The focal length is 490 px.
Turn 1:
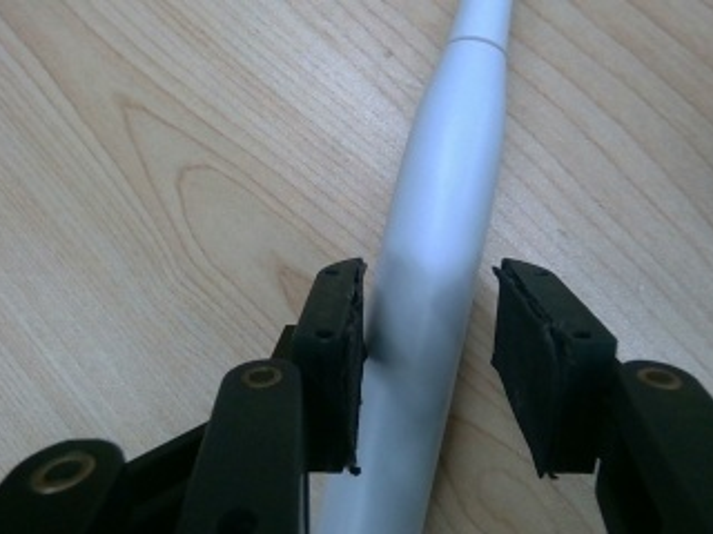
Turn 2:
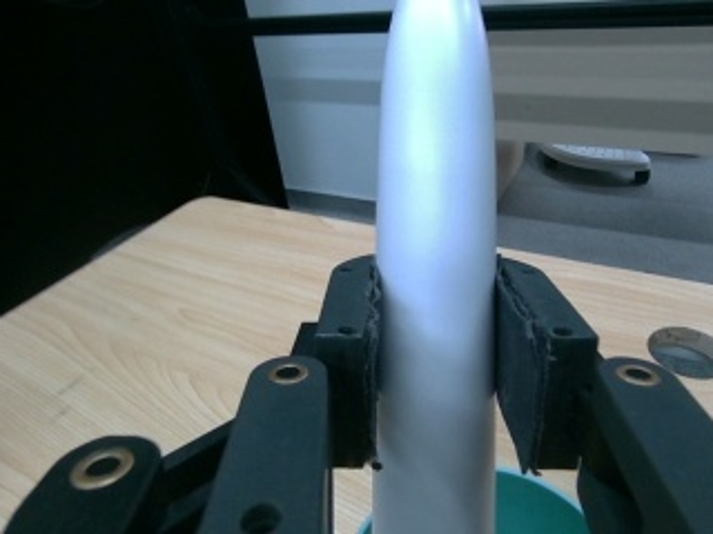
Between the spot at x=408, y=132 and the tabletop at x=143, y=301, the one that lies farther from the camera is the tabletop at x=143, y=301.
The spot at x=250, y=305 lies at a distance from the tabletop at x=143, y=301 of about 11 centimetres.
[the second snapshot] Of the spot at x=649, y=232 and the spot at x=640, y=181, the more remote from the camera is the spot at x=640, y=181.
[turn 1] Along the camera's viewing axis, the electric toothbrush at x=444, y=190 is 11 centimetres out.
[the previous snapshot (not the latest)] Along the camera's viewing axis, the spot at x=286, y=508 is 5 centimetres out.
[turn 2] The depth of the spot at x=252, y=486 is 5 centimetres.
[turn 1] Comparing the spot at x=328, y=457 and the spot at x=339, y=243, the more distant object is the spot at x=339, y=243.
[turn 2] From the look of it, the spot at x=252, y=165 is 148 centimetres from the camera.
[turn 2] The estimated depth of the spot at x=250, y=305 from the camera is 43 centimetres.
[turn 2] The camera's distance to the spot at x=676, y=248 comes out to 132 centimetres.
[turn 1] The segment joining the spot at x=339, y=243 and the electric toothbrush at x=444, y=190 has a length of 4 centimetres.
